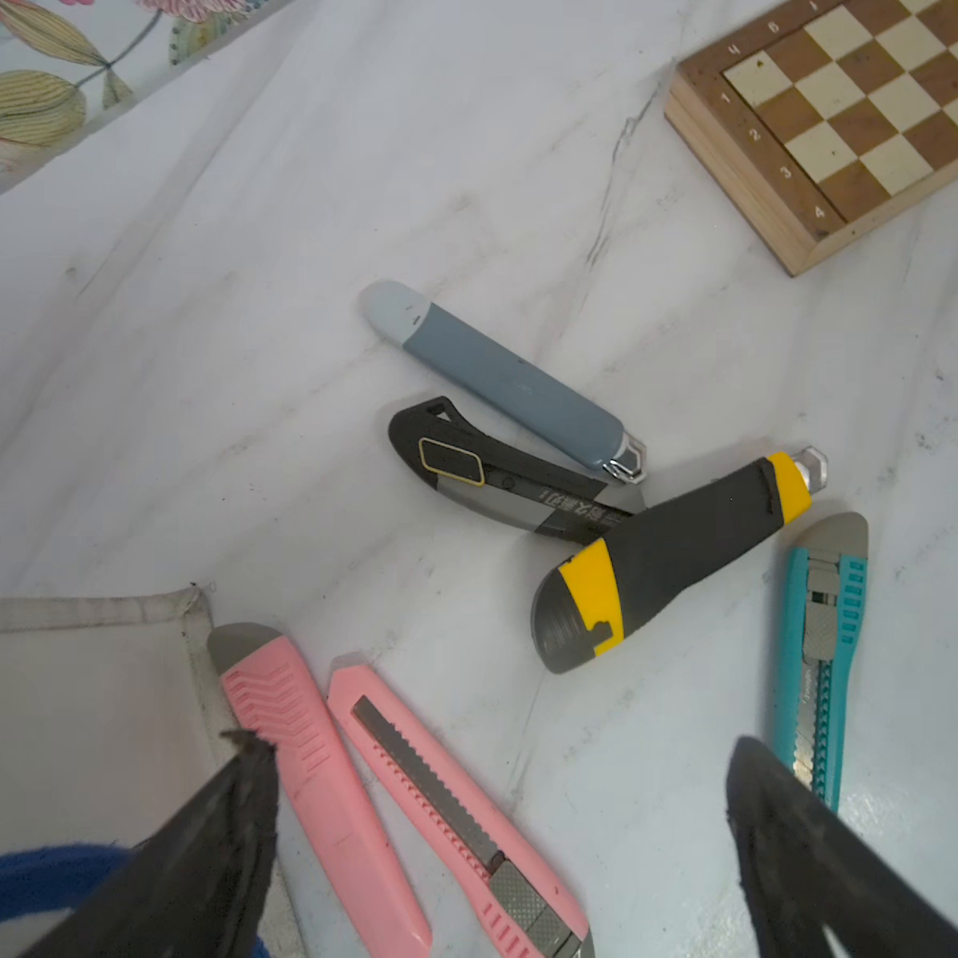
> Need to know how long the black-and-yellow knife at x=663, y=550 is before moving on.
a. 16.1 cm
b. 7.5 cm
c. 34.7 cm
a.
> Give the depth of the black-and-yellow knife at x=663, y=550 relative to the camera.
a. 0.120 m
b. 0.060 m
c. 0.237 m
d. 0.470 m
c.
